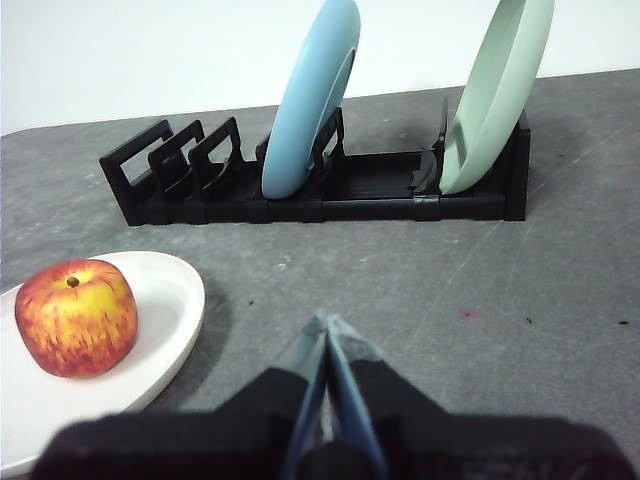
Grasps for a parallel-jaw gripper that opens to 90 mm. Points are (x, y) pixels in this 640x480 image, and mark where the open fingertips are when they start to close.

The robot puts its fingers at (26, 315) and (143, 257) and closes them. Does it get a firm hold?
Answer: No

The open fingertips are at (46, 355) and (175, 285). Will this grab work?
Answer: No

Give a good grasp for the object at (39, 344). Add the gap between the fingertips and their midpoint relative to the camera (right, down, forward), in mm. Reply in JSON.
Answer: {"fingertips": [[10, 355], [145, 282]], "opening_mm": 90, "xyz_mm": [-165, 53, 304]}

